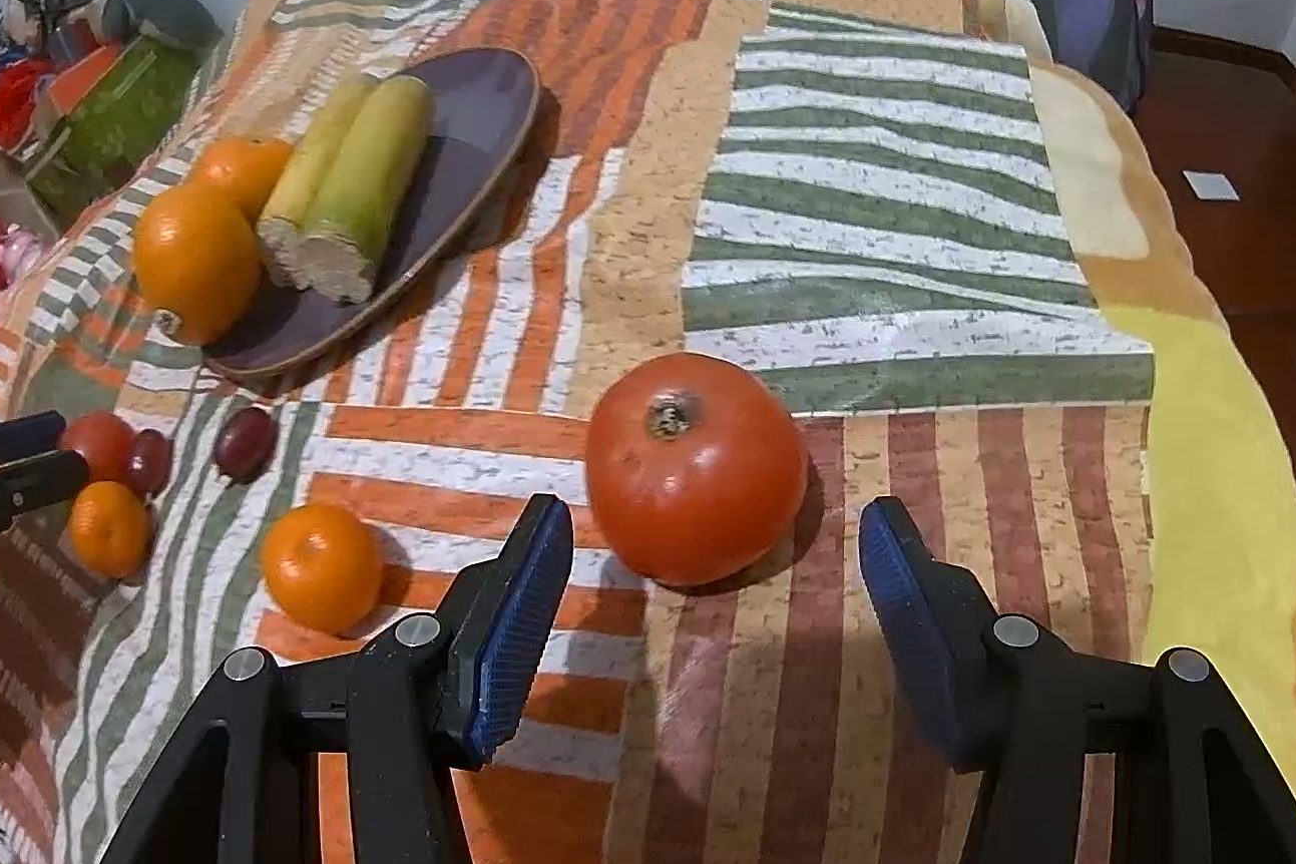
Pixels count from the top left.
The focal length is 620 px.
If the arm must approach the tomato at <693, 454> from the side without crossing over the long yellow-green fruit at <348, 223> in the image, should it come from the left or right? Right
Between saying the long yellow-green fruit at <348, 223> is on the photo's right and saying it is on the photo's left, which is the mistake, the second or the first? The first
Someone says the long yellow-green fruit at <348, 223> is farther from the camera than the tomato at <693, 454>. Are they right? Yes
